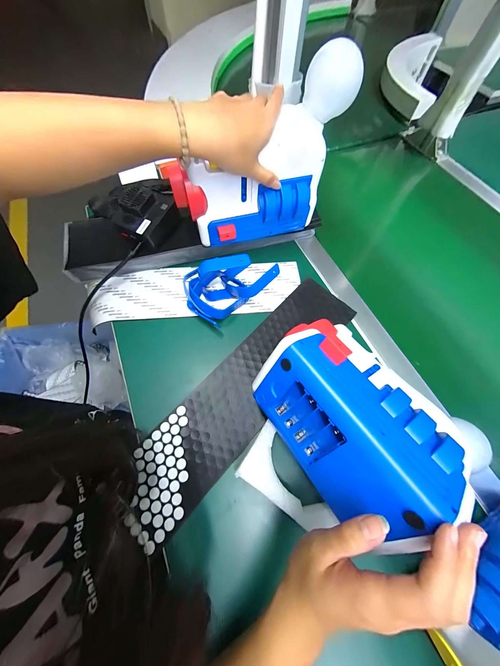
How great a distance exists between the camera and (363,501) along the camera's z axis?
0.595ft

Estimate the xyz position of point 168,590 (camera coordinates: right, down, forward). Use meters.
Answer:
(-0.080, 0.253, 0.231)

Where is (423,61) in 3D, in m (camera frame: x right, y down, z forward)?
(0.603, -0.947, 0.819)

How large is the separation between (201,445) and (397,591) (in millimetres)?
216

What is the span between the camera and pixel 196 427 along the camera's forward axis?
1.000 ft

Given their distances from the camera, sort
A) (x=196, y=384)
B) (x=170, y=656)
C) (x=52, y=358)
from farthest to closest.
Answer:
(x=52, y=358), (x=196, y=384), (x=170, y=656)

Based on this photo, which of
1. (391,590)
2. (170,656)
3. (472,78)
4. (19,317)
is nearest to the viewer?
(391,590)

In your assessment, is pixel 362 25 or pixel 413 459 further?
pixel 362 25

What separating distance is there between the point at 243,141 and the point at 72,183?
169mm

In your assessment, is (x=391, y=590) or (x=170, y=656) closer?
(x=391, y=590)

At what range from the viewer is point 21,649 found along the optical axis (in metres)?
0.139

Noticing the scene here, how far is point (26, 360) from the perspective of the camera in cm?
84.5

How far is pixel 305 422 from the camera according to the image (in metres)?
0.238

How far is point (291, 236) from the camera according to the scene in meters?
0.442

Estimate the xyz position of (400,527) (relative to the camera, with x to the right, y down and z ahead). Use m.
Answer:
(0.107, 0.138, 0.167)

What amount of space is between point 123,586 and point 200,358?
245mm

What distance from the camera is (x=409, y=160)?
0.629 m

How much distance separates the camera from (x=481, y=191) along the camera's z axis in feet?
1.719

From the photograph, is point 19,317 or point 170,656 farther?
point 19,317

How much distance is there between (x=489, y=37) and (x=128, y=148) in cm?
69.4

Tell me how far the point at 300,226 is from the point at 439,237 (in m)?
0.470

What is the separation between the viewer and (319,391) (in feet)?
0.667

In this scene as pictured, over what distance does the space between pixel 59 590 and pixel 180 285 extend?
34.5 cm
